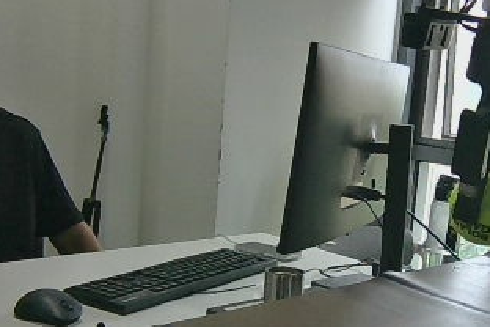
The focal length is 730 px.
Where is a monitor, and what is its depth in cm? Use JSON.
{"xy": [352, 91], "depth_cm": 119.8}
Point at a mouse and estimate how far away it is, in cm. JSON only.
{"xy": [41, 305], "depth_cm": 110.4}
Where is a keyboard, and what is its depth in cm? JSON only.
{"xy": [135, 290], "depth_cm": 124.6}
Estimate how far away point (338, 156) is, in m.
1.193
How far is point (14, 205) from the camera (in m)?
1.521
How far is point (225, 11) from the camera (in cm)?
239.9
